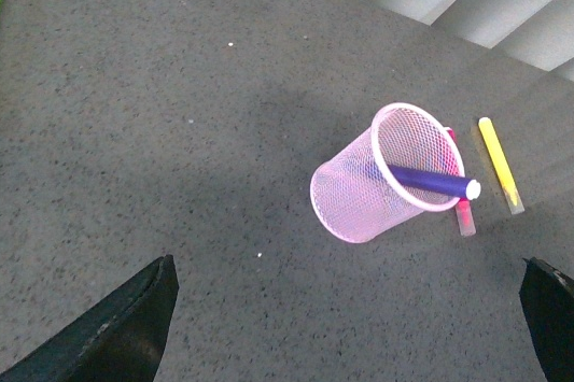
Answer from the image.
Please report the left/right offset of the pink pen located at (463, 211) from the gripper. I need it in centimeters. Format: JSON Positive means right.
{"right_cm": 16.0}

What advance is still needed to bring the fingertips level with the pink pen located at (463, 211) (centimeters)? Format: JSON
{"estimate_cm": 30.6}

